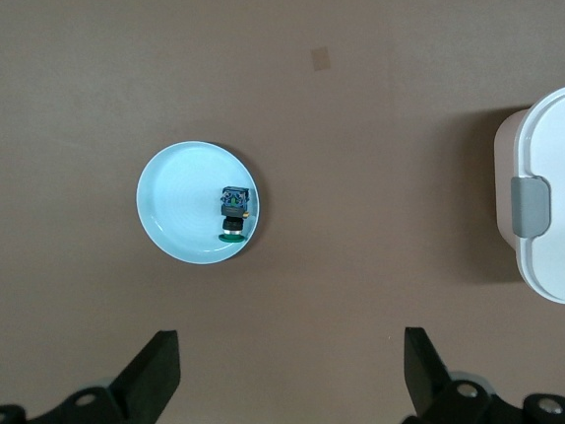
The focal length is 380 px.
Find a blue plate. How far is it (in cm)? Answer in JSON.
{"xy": [182, 182], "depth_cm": 57.1}
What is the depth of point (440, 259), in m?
0.57
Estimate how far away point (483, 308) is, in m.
0.58
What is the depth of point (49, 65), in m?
0.55
